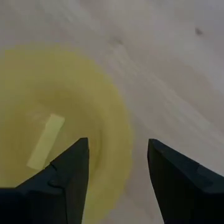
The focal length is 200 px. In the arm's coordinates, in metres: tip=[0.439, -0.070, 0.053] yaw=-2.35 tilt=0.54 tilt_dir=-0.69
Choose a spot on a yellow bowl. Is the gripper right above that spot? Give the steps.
Yellow bowl: pixel (29, 127)
Where the gripper would land: (112, 148)
Offset right in the image ≈ -0.067 m
Offset up in the image ≈ 0.017 m
Image right, in the arm's axes = (cos(yaw), sin(yaw)) = (cos(-2.35), sin(-2.35)) = (-0.703, -0.711)
Image up, in the arm's axes = (-sin(yaw), cos(yaw)) = (0.711, -0.703)
Move = offset right × image right + offset up × image up = -0.067 × (-0.703, -0.711) + 0.017 × (0.711, -0.703) = (0.059, 0.036) m
Goal = tip + move = (0.439, -0.070) + (0.059, 0.036) = (0.498, -0.034) m
Length of the move = √(0.059² + 0.036²) = 0.069 m
Lined up (within 0.02 m)? 0.069 ≥ 0.02, so no
